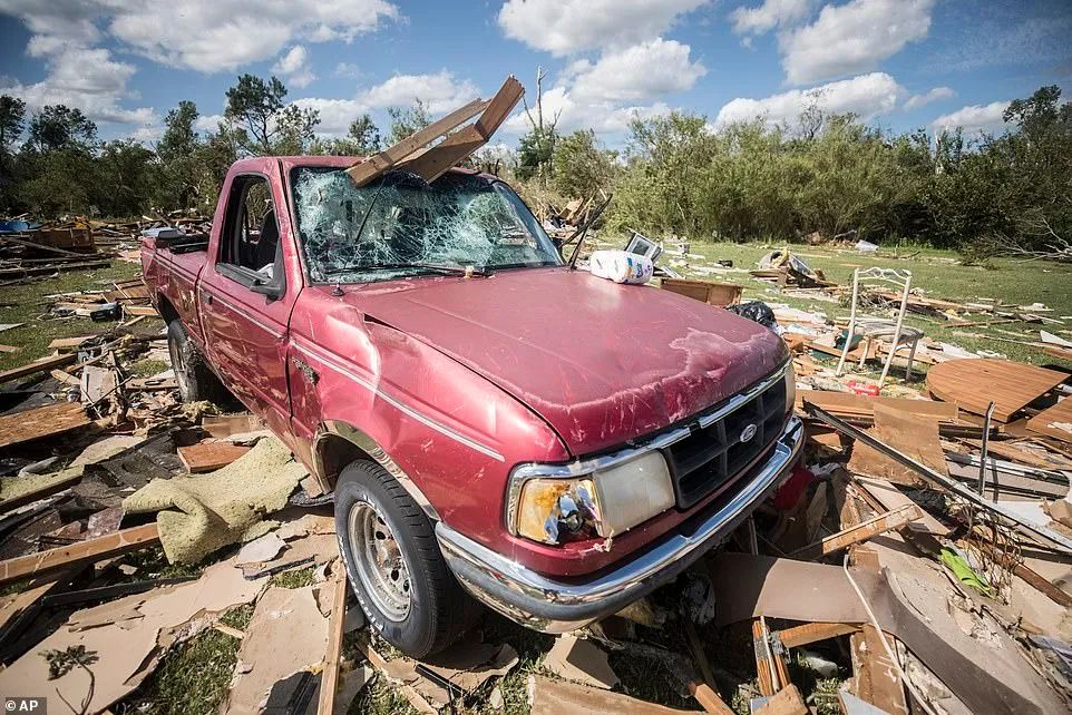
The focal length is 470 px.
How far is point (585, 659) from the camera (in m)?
2.057
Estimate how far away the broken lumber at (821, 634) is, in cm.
198.6
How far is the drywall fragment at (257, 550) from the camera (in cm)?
267.4
